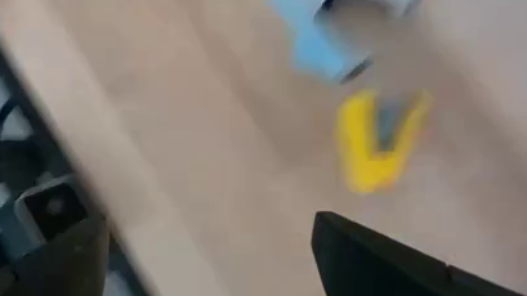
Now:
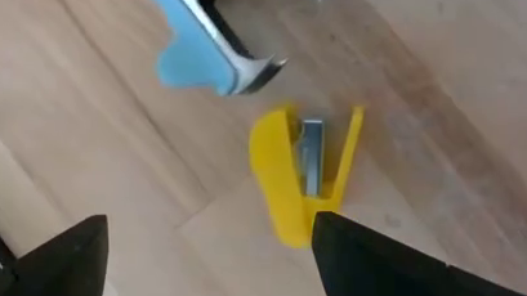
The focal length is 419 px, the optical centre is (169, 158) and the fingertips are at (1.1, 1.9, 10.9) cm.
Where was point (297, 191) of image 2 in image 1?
[365, 156]
